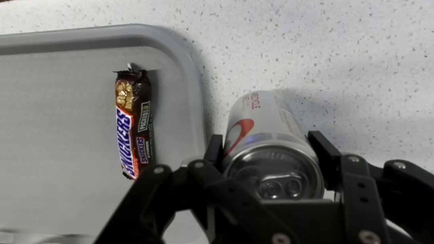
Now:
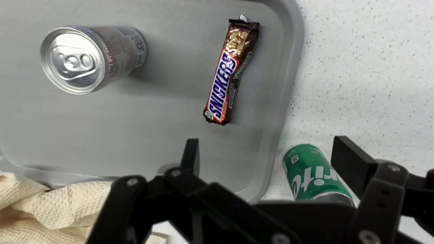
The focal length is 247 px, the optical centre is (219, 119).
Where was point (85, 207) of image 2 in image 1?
out of view
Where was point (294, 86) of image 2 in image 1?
[215, 128]
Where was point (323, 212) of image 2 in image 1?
on the gripper
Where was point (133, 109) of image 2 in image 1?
[63, 171]
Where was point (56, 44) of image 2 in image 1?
out of view
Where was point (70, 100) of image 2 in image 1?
[8, 169]
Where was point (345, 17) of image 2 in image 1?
[247, 42]
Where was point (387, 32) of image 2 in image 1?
[305, 48]
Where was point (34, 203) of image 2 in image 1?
out of view
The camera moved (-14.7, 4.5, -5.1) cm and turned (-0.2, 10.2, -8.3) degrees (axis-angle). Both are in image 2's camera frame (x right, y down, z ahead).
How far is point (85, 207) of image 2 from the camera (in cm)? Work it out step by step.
Match in image 1: out of view, so can't triangulate
Estimated depth ~ 32.8 cm
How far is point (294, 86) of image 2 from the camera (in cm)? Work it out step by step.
Match in image 1: (215, 128)
Lens distortion: small
Without the rotation = (215, 128) rotated by (0.2, -10.2, 8.3) degrees = (169, 123)
Disparity in x = 169 - 294 = -125 px
Pixels from centre = 169 - 219 = -50 px
Depth = (focal length * move right - pixels from centre * move ahead) / disparity = (247 * (-14.7) - (-50) * (-5.1)) / (-125) = (-3630.9 - 255) / (-125) = -3885.9 / (-125) = 31.1 cm
